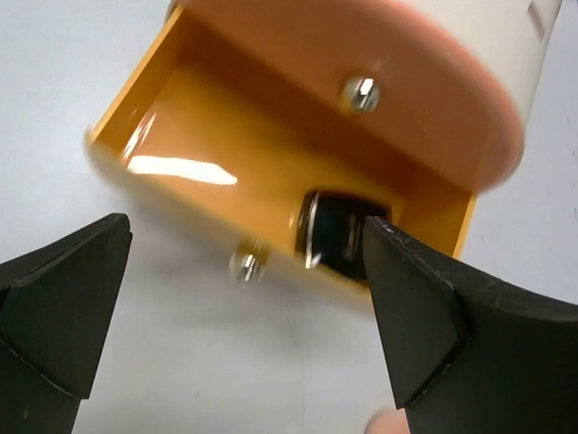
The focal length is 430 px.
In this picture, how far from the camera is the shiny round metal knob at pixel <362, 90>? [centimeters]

20.8 centimeters

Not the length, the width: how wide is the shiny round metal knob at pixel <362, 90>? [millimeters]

19 millimeters

